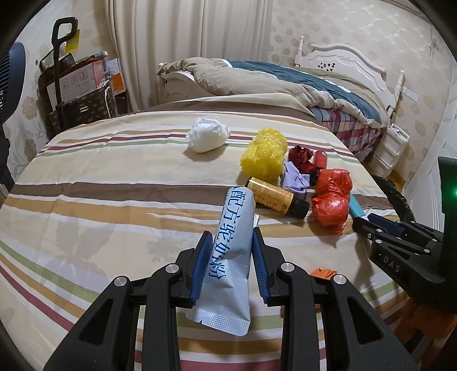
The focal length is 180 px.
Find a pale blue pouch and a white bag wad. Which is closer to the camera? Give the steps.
Pale blue pouch: pixel (234, 243), depth: about 9.8 cm
White bag wad: pixel (207, 135), depth: about 22.2 cm
Comparison: 9.8 < 22.2
Closer to the camera: pale blue pouch
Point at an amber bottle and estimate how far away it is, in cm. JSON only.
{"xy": [271, 195], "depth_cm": 17.2}
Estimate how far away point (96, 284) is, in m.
0.106
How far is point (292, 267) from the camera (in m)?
0.073
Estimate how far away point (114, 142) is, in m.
0.261
